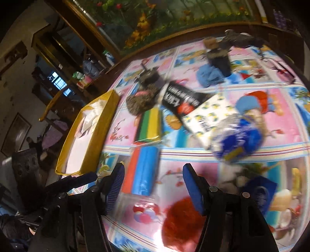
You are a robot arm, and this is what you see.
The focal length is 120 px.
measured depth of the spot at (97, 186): 8 cm
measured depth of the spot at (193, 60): 33 cm
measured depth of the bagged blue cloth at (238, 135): 11 cm
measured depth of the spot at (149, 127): 22 cm
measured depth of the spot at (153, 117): 23 cm
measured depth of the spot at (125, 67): 142 cm
